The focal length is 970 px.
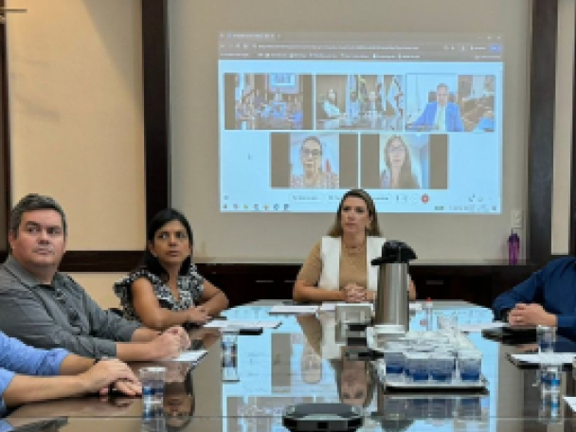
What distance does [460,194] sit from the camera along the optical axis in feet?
22.2

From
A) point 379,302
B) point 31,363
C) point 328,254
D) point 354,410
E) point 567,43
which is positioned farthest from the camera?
point 567,43

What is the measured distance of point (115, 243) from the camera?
6966mm

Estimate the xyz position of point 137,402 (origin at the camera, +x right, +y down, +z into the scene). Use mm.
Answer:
(-407, 509, 2713)

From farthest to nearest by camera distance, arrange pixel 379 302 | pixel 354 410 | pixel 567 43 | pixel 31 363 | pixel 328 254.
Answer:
pixel 567 43 → pixel 328 254 → pixel 379 302 → pixel 31 363 → pixel 354 410

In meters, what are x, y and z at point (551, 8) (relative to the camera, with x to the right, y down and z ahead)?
(1.78, -1.41, 6.49)

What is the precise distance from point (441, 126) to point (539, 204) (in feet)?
2.87

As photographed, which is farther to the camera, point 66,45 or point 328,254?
point 66,45

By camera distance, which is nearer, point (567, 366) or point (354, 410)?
point (354, 410)

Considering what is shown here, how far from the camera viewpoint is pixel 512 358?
3.23m

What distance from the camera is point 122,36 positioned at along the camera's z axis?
22.5ft

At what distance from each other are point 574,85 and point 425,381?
4369 mm

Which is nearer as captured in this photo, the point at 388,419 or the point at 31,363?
the point at 388,419

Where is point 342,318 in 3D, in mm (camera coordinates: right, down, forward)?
(215, 406, 3847)

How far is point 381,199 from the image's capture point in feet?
22.4

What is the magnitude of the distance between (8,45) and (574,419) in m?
5.42

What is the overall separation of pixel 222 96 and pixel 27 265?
358 cm

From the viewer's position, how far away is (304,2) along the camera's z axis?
6.75 m

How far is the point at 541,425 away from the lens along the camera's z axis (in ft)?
7.84

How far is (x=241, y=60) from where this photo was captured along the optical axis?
22.3 ft

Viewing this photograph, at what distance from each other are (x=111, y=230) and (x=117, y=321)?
321 centimetres

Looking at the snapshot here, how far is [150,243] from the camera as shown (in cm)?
454

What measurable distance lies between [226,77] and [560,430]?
4848mm
